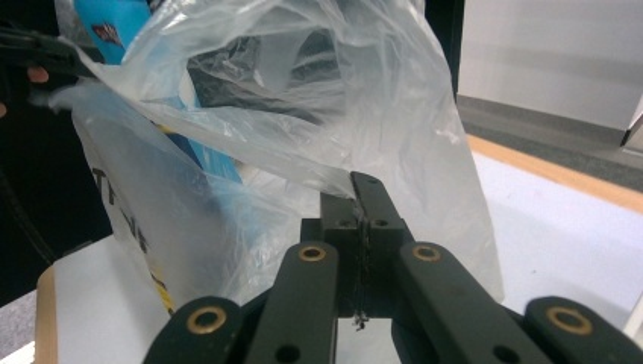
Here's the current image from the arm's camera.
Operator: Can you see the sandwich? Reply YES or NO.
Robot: NO.
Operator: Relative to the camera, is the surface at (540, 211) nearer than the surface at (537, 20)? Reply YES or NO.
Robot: YES.
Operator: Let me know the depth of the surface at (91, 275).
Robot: 37 centimetres.
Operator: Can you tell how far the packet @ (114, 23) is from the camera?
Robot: I'd estimate 19 centimetres.
